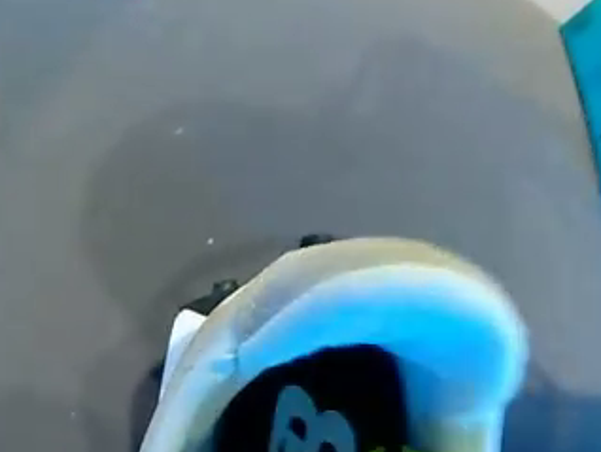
measured depth of the spot at pixel <562, 399>: 18.5 cm
depth at the spot at pixel <114, 365>: 14.1 cm
nearer of the spot at pixel <403, 190> and the spot at pixel <248, 250>: the spot at pixel <248, 250>
depth to the spot at pixel <222, 331>: 6.8 cm
the spot at pixel <274, 184> z distance from camera: 19.3 cm
distance between the spot at pixel <403, 190> and the spot at pixel <114, 365>: 16.7 cm
the spot at pixel <375, 197> distance to camera: 20.6 cm
